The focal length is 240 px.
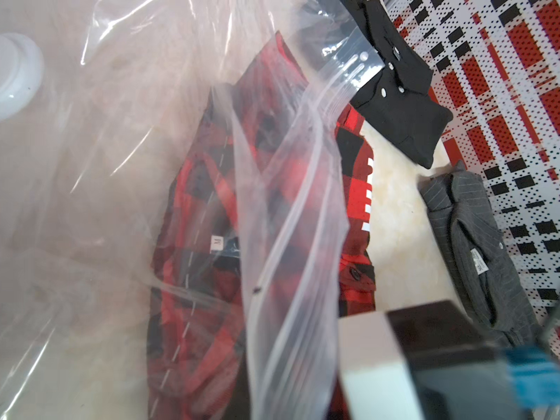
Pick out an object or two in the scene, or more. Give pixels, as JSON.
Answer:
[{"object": "plaid shirt", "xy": [199, 218]}]

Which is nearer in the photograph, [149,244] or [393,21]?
[149,244]

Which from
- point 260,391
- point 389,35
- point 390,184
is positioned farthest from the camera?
point 389,35

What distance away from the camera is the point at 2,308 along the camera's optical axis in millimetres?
124

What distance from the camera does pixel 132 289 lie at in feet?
0.521

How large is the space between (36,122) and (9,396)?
158mm

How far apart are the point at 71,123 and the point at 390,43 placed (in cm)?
47.3

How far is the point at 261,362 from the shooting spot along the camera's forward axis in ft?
0.228

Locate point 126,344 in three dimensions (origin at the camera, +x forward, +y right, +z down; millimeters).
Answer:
(150, -103, 84)

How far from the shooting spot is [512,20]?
417mm

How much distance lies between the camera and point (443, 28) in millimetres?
488

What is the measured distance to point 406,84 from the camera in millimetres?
396

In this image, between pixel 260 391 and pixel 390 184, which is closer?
pixel 260 391

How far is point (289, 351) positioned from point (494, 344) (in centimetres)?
5.5

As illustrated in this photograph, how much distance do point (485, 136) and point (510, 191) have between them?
0.344 feet

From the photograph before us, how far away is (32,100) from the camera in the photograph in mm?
152

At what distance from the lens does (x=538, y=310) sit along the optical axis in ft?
1.550

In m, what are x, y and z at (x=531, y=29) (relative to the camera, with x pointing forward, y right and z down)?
(0.404, 0.398, -0.270)
